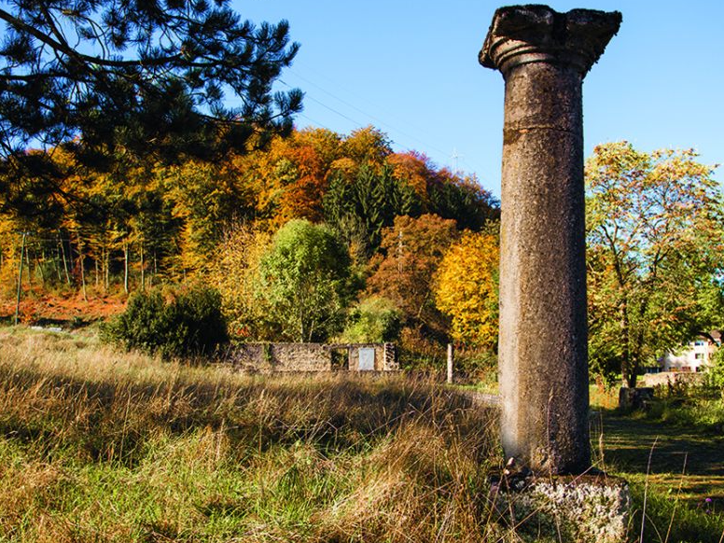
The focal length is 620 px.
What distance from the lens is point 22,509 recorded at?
3485 mm

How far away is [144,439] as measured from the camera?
16.8ft

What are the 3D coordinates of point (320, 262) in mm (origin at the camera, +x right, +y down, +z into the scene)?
(-2222, -472, 33892)

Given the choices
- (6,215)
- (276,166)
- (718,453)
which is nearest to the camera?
(6,215)

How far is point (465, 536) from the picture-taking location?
3.03 metres

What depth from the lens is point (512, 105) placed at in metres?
3.69

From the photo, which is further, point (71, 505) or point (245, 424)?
point (245, 424)

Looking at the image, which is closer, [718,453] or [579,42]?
[579,42]

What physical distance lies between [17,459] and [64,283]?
164 feet

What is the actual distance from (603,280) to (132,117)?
1633 centimetres

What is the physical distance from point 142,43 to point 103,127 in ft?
3.16

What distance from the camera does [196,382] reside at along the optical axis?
792 centimetres

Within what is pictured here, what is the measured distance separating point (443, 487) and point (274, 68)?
473cm

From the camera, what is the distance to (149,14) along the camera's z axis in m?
6.38

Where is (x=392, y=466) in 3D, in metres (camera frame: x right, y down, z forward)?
(0.19, 1.20, 3.78)

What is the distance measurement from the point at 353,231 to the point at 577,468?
39.9m

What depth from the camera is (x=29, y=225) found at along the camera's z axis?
685cm

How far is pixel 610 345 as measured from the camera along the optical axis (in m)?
21.2

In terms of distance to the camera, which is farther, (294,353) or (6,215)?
(294,353)

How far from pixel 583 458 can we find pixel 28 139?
5893mm

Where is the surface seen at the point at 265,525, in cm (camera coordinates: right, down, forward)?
(-47, 124, 303)

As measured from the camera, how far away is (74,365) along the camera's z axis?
836 cm

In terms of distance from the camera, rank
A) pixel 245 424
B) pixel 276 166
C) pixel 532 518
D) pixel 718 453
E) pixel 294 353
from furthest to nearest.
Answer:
pixel 276 166, pixel 294 353, pixel 718 453, pixel 245 424, pixel 532 518
